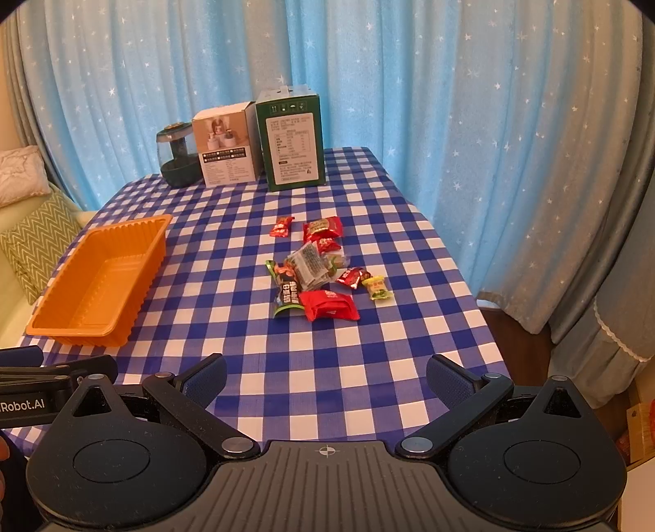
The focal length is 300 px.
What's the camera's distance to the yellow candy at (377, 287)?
400 mm
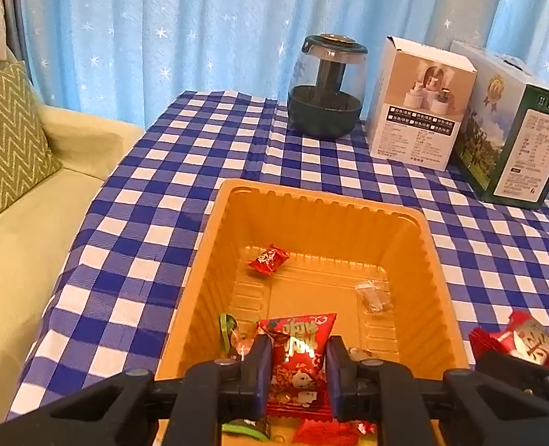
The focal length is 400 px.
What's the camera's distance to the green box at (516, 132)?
491 mm
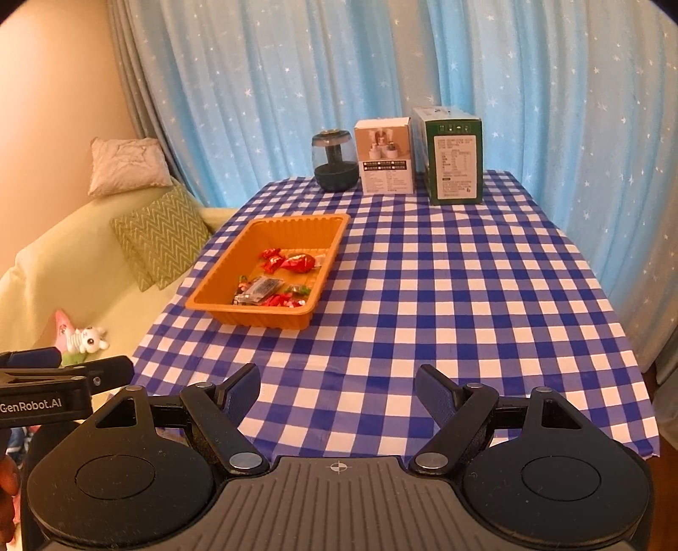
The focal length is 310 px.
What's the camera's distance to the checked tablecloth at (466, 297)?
454 mm
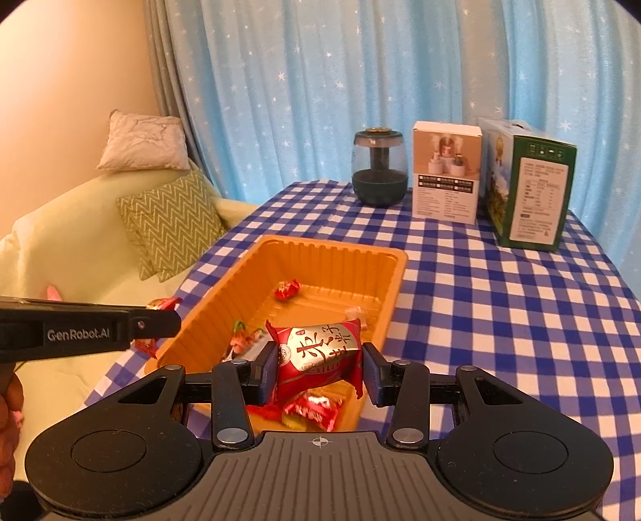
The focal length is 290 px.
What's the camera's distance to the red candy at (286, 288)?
408 mm
